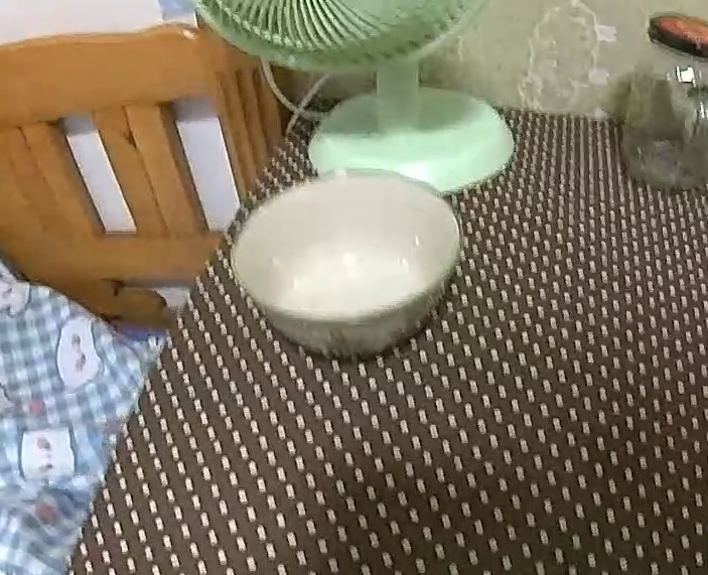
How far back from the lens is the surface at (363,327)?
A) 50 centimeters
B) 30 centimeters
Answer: B) 30 centimeters
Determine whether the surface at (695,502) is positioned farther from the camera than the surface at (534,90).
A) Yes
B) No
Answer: B) No
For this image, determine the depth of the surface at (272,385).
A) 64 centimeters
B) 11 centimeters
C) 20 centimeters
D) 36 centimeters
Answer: D) 36 centimeters
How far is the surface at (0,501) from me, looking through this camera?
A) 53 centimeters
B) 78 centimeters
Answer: A) 53 centimeters
